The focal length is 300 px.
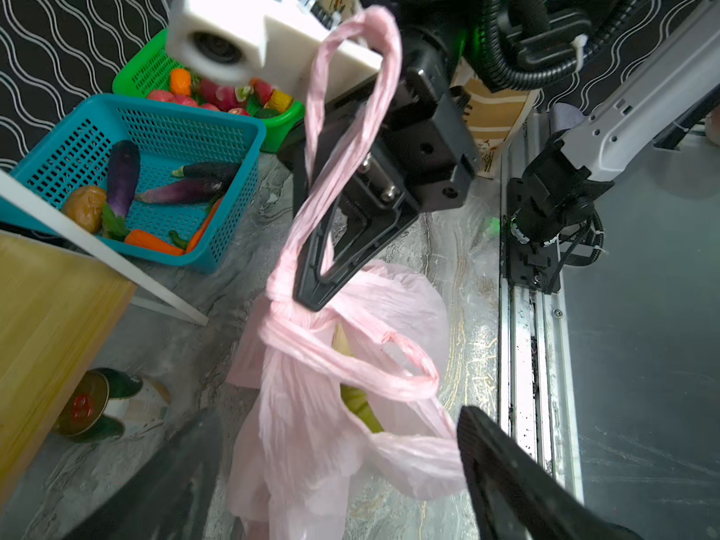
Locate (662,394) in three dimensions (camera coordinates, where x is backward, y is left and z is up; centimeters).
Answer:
(-41.5, -37.8, -14.5)

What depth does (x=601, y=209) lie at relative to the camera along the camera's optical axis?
1.760 ft

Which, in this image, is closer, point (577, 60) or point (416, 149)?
point (416, 149)

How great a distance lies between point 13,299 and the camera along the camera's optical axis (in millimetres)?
273

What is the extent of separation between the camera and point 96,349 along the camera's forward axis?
0.869ft

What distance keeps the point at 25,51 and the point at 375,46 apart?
0.627m

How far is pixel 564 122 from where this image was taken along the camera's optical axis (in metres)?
0.578

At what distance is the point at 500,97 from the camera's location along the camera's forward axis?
1.379 ft

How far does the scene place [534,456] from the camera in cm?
38.3

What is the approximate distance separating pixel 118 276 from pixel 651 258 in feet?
2.373

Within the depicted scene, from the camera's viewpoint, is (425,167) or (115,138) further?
(115,138)

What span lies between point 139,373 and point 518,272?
56.2 centimetres

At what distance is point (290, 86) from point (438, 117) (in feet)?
0.240

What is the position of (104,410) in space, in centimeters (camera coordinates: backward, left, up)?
(-28.2, 24.7, -12.6)

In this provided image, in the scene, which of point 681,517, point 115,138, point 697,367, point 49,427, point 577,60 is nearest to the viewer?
point 577,60

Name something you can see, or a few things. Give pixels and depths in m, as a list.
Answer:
- can (100, 406): 0.282 m

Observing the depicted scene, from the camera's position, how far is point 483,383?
0.416 m

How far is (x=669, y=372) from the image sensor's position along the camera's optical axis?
16.78 inches
